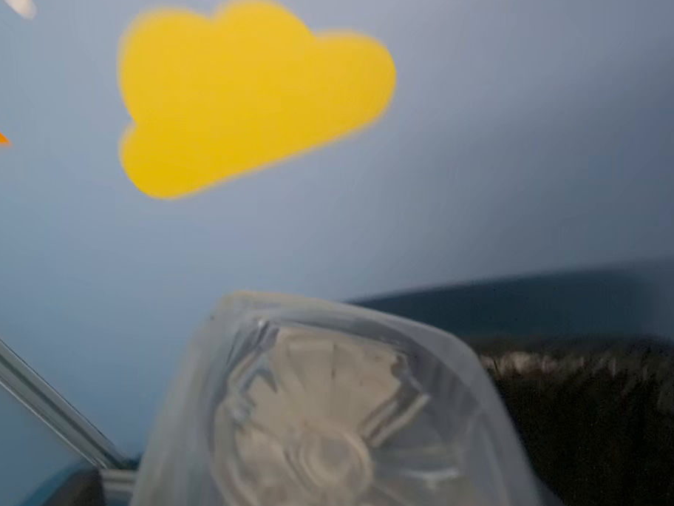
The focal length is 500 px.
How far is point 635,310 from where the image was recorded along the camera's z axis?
1.279ft

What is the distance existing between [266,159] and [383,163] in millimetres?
88

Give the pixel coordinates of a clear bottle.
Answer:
(338, 493)

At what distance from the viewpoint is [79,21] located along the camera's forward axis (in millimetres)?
327

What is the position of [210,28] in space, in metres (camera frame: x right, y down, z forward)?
(-0.084, -0.139, 0.311)

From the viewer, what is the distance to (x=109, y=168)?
41.4cm

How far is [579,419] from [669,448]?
1.74 inches

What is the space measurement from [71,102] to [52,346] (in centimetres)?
40.0

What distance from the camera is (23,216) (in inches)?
19.07

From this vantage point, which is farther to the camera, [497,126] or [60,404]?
[60,404]

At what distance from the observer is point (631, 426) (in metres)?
0.286

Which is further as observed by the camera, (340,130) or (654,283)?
(654,283)

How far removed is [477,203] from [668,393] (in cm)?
14.6

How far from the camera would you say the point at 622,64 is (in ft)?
0.917

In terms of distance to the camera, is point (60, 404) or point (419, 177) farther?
point (60, 404)

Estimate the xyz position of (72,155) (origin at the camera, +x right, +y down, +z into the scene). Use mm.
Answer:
(-236, -82, 413)

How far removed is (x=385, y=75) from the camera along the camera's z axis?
30.9 centimetres

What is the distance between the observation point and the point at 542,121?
309mm
